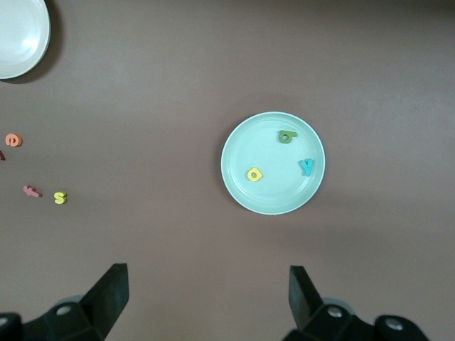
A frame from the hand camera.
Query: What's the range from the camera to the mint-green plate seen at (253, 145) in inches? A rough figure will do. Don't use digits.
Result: twenty-one inches
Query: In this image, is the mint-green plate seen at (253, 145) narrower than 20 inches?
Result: yep
